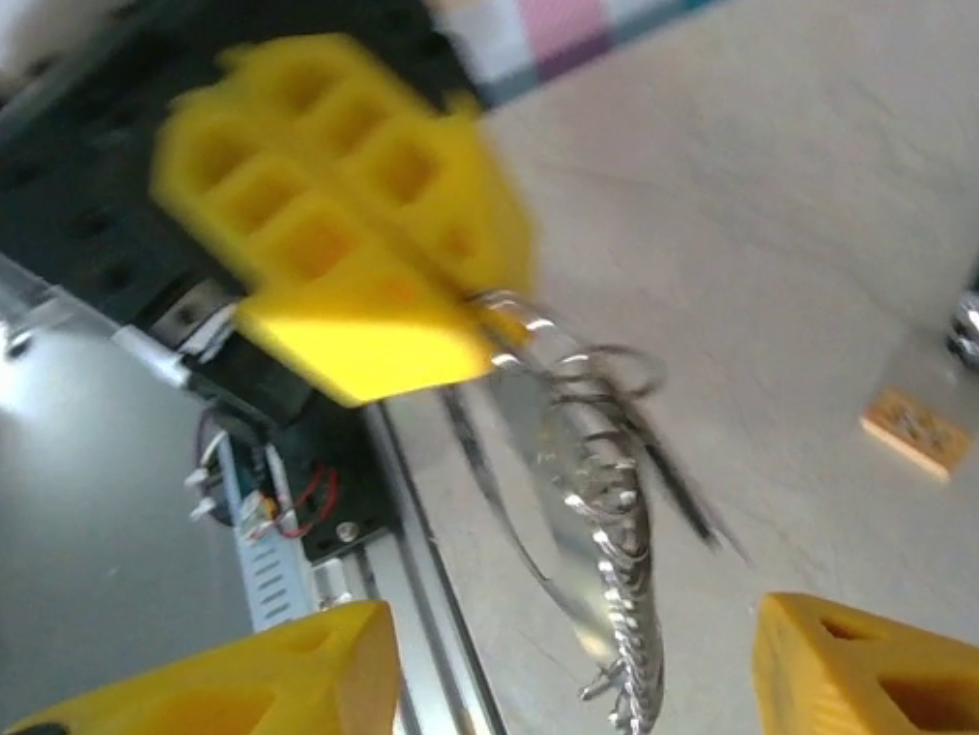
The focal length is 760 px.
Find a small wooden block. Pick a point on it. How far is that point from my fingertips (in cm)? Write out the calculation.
Where the fingertips would meet: pixel (572, 641), depth: about 9.3 cm
Small wooden block: pixel (902, 420), depth: about 47.8 cm
Forward = object depth - fingertip depth = 47.8 - 9.3 = 38.5 cm
Right of the fingertips: about 21.5 cm
Down from the fingertips: about 0.7 cm
Distance = sqrt(forward^2 + right^2 + down^2) = sqrt(38.5^2 + 21.5^2 + 0.7^2) = 44.1 cm
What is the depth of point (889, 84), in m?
0.649
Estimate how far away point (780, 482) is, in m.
0.489
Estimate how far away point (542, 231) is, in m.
0.644
